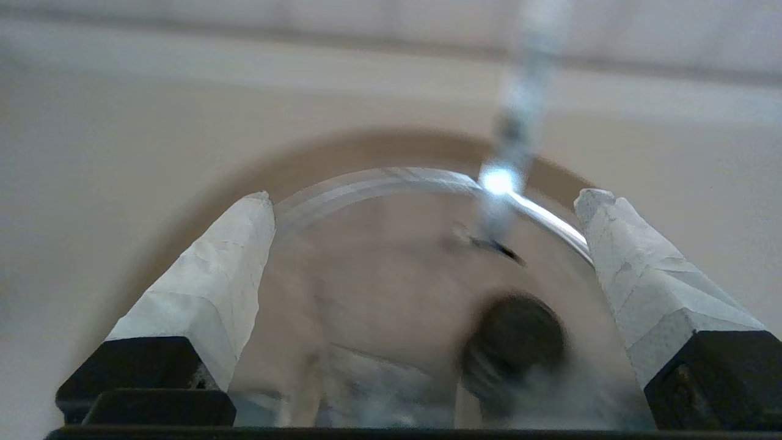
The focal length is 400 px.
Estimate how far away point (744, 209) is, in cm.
25.6
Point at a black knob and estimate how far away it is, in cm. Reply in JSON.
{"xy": [513, 342], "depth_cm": 17.1}
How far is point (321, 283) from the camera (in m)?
0.205
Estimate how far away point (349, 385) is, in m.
0.178
